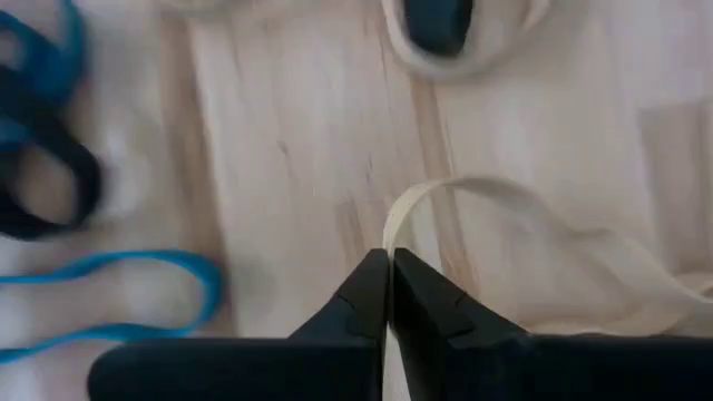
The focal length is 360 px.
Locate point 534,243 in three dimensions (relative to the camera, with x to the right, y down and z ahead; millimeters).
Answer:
(76, 17, 155)

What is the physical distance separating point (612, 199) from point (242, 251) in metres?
0.162

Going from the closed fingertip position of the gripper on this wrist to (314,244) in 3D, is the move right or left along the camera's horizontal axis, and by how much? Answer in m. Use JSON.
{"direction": "left", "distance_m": 0.029}

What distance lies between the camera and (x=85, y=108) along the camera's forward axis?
0.156 m

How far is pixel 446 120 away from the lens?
157 mm

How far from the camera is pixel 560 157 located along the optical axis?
0.156 metres

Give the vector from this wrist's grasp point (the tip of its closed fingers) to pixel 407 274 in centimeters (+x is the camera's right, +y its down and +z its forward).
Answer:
(0.1, -0.2, -2.4)

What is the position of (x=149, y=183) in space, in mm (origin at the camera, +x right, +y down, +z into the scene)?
(-90, -9, 155)

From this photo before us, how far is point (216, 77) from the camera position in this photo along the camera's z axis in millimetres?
157

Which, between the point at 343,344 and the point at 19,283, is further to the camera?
the point at 19,283

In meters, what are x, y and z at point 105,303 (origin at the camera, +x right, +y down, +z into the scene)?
(-0.108, 0.043, 0.152)

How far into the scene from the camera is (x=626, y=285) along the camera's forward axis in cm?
15.4

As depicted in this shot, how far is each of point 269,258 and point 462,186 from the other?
89 millimetres

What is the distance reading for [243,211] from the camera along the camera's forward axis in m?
0.155

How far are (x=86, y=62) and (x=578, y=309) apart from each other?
0.785 feet

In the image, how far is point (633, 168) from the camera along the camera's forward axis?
0.513 feet

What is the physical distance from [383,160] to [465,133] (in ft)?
0.123

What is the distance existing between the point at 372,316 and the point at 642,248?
150 mm

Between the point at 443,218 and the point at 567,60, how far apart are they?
0.293 feet

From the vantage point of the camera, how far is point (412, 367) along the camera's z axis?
0.263ft

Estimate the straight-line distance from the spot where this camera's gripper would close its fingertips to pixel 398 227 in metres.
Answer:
0.045

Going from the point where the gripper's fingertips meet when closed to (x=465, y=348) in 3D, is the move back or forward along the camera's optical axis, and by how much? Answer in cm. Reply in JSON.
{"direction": "back", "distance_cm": 5.6}

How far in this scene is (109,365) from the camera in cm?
3.5
